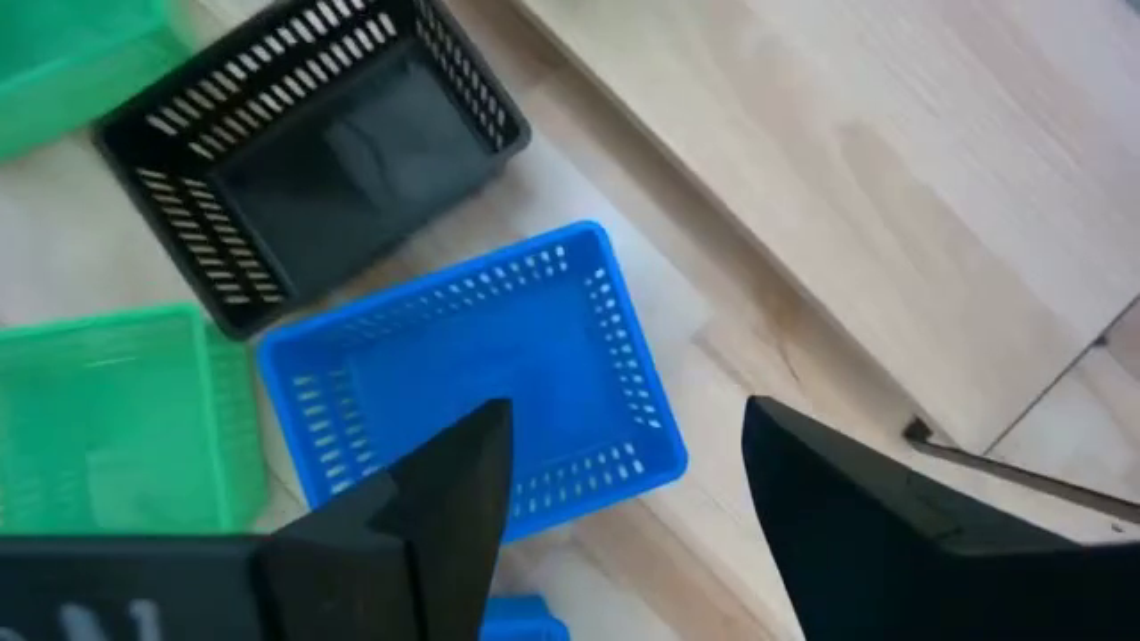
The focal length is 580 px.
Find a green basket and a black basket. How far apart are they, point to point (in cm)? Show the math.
Green basket: at (129, 403), depth: about 29.5 cm
Black basket: at (339, 121), depth: about 29.7 cm
Offset in the image plane: about 18.3 cm
Depth offset = 29.7 - 29.5 = 0.2 cm
Straight-line distance = sqrt(offset in the image plane^2 + depth offset^2) = sqrt(18.3^2 + 0.2^2) = 18.3 cm
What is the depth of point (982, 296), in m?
0.253
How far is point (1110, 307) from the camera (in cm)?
25.3
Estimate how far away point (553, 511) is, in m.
0.238
